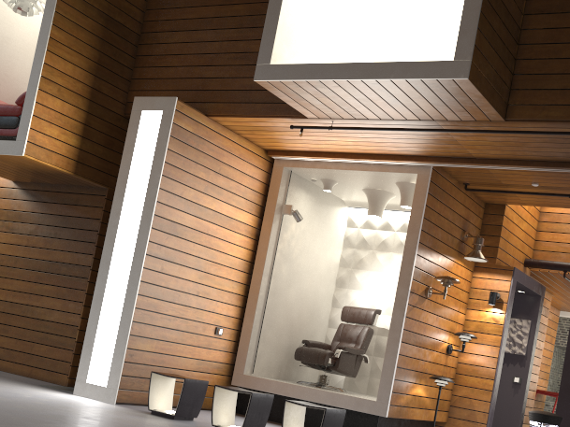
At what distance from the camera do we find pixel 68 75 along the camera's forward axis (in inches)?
352

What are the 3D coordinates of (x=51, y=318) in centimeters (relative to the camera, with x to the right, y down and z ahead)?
(-259, 118, 943)

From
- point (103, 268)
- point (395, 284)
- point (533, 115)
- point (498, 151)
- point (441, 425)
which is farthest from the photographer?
point (395, 284)

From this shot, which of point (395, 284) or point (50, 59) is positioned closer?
point (50, 59)

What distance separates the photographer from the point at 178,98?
362 inches

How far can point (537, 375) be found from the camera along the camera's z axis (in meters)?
14.1

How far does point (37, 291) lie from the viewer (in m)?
9.66

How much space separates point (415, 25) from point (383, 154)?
53.0 inches

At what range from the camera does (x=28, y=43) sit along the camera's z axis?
1031 cm

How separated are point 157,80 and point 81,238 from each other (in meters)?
1.93

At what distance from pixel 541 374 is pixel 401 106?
8.70 metres

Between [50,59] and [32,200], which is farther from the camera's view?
[32,200]

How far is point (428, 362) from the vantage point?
29.9 feet

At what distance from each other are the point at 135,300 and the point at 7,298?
8.11 feet

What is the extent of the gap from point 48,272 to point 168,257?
188cm

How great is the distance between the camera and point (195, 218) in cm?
885

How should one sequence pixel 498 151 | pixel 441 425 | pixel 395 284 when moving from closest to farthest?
pixel 498 151
pixel 441 425
pixel 395 284

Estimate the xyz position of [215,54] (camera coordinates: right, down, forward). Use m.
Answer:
(-0.71, -1.65, 9.06)

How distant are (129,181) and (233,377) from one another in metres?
2.54

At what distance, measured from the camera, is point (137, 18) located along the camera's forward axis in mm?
9690

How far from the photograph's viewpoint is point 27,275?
9.81 meters

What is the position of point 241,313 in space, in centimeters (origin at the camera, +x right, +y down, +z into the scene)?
(-51, 116, 960)
